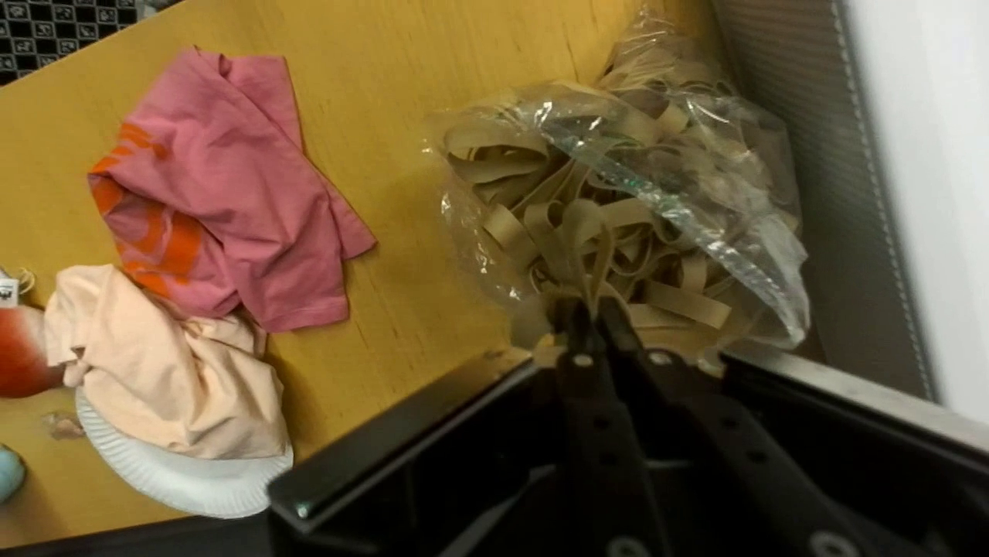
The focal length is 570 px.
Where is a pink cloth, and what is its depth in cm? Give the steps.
Pixel: (235, 227)
Edges: (160, 77), (288, 330)
Size in the image = sqrt((288 - 160)^2 + (330 - 77)^2) = 284 px
Actual size ≈ 20.9 cm
Depth = focal length * actual size / size in the image = 570 * 20.9 / 284 = 41.9 cm
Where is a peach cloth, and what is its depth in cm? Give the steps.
Pixel: (170, 374)
Edges: (44, 319), (282, 417)
Size in the image = sqrt((282 - 44)^2 + (417 - 319)^2) = 257 px
Actual size ≈ 22.0 cm
Depth = focal length * actual size / size in the image = 570 * 22.0 / 257 = 48.8 cm
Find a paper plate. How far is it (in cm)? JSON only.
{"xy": [211, 488], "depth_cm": 60.2}
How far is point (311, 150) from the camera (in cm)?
43.1
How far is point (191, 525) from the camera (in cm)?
65.1
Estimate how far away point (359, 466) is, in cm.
8.9
